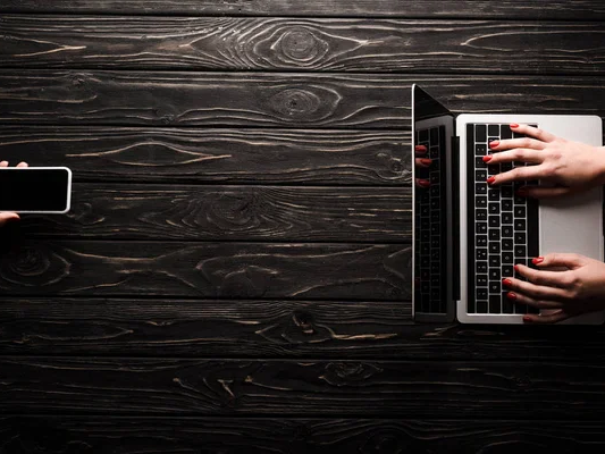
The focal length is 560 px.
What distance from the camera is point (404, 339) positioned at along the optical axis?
3.97 ft

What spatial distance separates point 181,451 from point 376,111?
2.77 feet

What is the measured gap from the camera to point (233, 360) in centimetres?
121

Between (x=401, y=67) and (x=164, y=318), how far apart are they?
757 mm

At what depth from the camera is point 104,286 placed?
1220 millimetres

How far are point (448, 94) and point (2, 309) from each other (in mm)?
1079

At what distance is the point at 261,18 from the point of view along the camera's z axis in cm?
126

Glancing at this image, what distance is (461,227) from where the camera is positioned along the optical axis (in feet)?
3.87

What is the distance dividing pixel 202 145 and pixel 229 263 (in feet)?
0.88

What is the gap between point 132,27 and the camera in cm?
126

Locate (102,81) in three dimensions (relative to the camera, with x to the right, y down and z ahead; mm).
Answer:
(-443, -323, 1250)

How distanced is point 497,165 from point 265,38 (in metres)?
0.58

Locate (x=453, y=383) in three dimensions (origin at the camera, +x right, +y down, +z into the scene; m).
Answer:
(0.32, 0.33, 1.20)

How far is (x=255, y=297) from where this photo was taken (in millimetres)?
1218

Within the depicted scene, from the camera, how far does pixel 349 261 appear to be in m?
1.22

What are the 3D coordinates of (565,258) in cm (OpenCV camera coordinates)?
(53, 6, 113)

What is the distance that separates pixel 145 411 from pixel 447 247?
0.72 m

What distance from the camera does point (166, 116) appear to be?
4.08 feet
